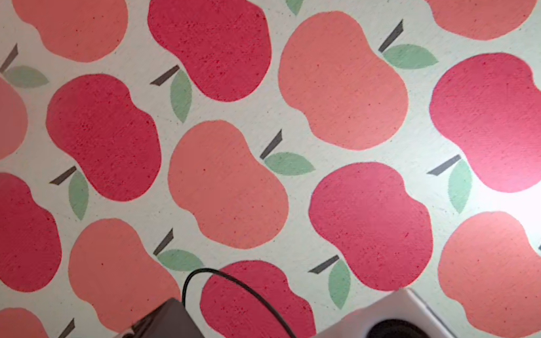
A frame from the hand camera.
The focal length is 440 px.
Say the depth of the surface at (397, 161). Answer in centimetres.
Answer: 69.0cm
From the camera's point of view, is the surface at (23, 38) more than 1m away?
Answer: no
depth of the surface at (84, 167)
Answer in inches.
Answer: 23.5in
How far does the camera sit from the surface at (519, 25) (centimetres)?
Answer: 69.5cm
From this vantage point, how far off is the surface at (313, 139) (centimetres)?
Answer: 66.2cm
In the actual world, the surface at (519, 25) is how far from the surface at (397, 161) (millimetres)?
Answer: 218mm
